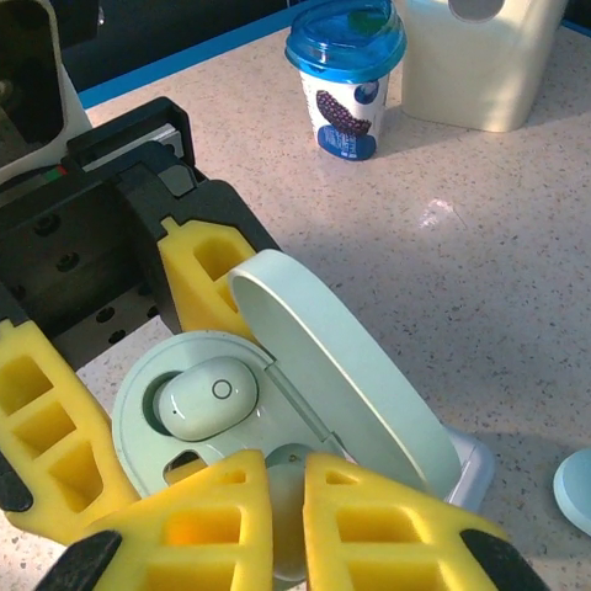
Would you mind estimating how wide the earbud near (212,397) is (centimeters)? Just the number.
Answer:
1.5
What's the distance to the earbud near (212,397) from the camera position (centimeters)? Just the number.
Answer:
9.8
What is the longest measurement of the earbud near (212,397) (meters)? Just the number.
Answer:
0.021
